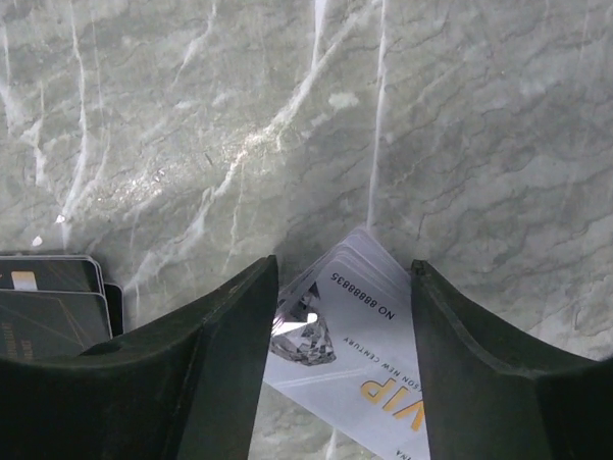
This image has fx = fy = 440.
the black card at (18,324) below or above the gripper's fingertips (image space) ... below
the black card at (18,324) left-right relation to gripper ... left
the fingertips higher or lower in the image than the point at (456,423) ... higher
